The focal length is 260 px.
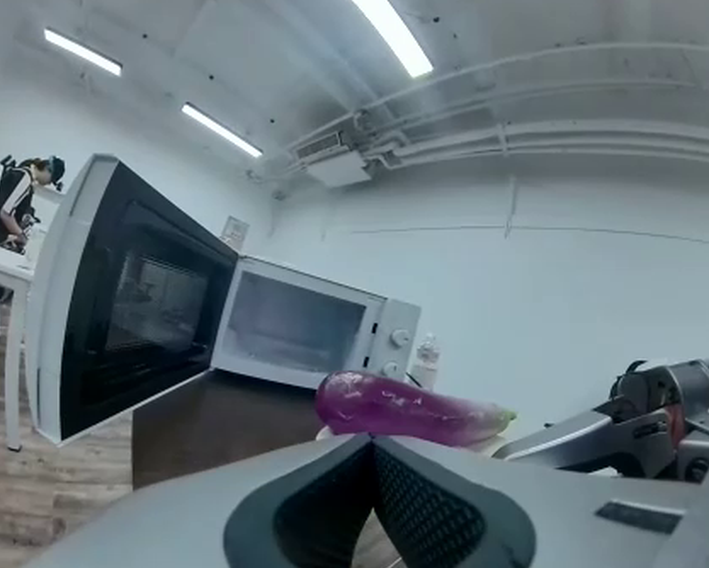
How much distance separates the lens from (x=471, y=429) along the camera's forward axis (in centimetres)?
14.2

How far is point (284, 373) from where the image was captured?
510mm

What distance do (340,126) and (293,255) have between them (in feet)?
6.823

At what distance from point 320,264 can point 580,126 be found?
3.273 m

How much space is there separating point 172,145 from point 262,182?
65.83 inches

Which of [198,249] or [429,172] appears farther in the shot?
[429,172]

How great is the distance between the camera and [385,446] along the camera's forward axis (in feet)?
0.295

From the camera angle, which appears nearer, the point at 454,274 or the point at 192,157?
the point at 454,274

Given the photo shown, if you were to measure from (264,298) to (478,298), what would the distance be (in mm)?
1995

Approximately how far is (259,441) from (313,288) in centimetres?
31.7

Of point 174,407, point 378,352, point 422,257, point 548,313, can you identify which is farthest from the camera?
point 422,257

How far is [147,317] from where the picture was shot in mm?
259

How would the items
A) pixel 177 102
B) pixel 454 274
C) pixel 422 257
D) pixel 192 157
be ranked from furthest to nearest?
pixel 192 157 → pixel 177 102 → pixel 422 257 → pixel 454 274

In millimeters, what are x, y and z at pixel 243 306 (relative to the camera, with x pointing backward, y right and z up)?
(-506, -226, -45)

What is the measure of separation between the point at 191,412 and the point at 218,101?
4.214 meters

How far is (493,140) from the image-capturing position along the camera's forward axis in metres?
1.950

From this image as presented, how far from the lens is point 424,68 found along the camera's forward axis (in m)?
1.533

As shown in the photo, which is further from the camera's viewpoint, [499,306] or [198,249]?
[499,306]

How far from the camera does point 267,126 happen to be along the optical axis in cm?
350.8

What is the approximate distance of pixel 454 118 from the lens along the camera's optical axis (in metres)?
2.433

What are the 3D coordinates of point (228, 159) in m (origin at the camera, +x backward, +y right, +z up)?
(-4.079, -2.197, 2.176)

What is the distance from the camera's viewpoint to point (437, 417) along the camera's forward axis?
13.7 cm

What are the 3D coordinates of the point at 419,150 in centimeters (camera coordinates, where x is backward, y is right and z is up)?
(-243.1, 63.7, 138.0)
